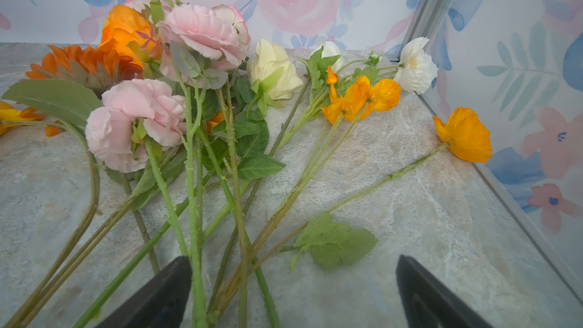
The arm's lateral step to align the jaws with the white bloom @ [417, 72] is 0.17 m to the right.
The forward offset of the white bloom @ [417, 72] from the gripper's fingertips along the tool axis is 0.25 m.
